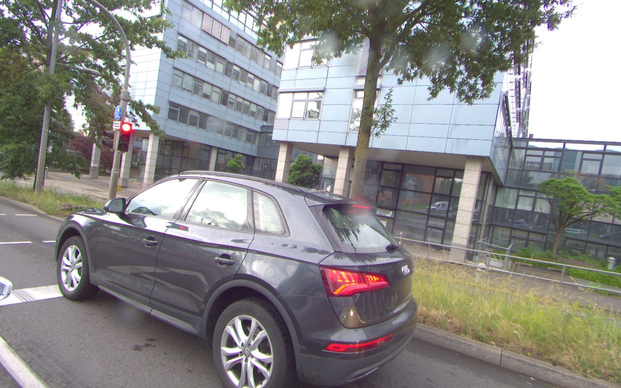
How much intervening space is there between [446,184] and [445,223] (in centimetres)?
481

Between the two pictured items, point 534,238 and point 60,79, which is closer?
point 60,79

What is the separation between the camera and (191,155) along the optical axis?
140 ft

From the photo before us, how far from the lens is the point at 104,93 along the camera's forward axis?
16454 mm

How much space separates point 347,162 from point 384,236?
17.4 metres

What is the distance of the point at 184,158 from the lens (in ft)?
128

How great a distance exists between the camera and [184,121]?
134ft

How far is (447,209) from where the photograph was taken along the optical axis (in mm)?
22221

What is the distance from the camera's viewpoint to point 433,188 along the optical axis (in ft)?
74.6

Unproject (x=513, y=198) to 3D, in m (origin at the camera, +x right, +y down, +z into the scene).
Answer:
(17.52, -0.40, 27.74)

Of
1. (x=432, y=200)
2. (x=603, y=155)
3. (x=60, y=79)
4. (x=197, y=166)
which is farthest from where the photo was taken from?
(x=197, y=166)

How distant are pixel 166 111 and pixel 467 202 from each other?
29.6 m

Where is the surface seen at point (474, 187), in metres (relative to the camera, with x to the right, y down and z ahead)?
(8.22, -0.75, 16.11)

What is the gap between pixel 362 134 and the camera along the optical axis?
20.4 ft

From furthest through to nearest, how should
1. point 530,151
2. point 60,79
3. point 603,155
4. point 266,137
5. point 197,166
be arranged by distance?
point 266,137
point 197,166
point 530,151
point 603,155
point 60,79

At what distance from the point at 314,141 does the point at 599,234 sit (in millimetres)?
23032

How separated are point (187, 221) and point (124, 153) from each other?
7636 millimetres

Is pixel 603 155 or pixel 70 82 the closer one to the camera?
pixel 70 82

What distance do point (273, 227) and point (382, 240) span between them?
0.98m

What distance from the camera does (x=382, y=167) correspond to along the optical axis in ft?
81.7

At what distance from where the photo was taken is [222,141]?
39177 millimetres

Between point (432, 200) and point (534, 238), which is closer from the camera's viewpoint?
point (432, 200)

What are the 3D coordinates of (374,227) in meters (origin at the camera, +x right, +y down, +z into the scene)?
(0.55, 0.21, 2.81)
